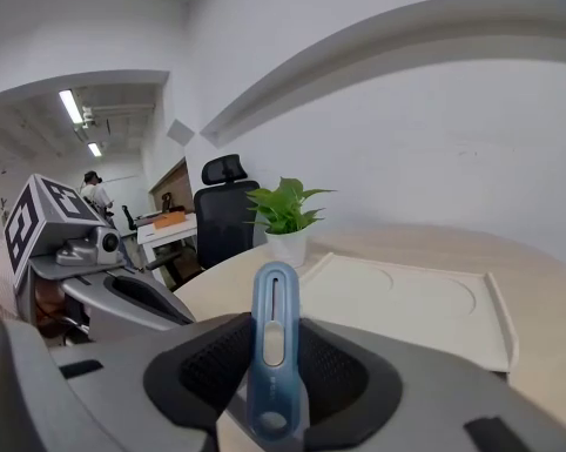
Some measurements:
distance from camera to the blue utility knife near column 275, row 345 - 10 centimeters
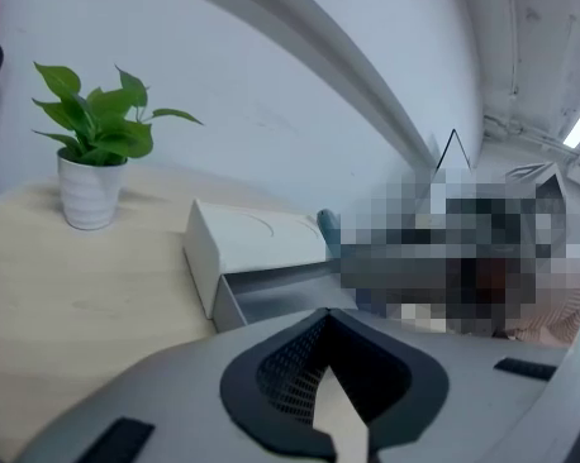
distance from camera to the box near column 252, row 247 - 24 centimeters
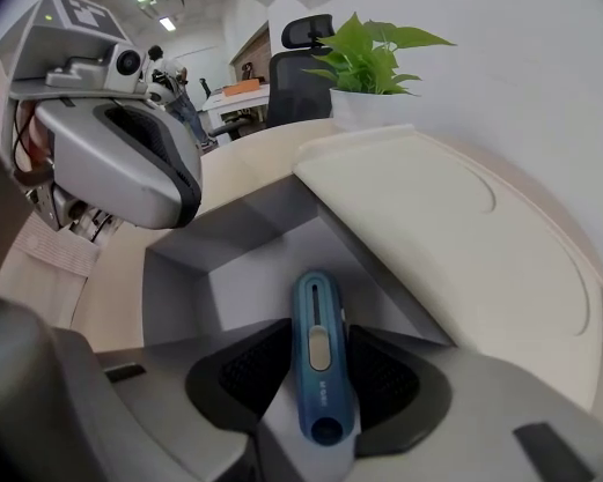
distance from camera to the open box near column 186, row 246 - 12 centimeters
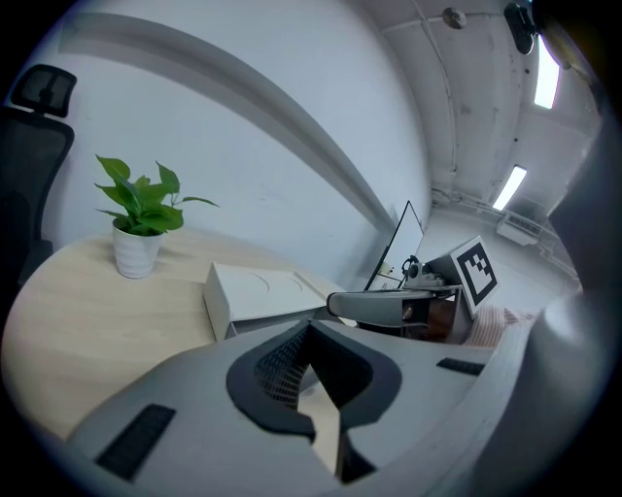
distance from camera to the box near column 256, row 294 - 25 centimeters
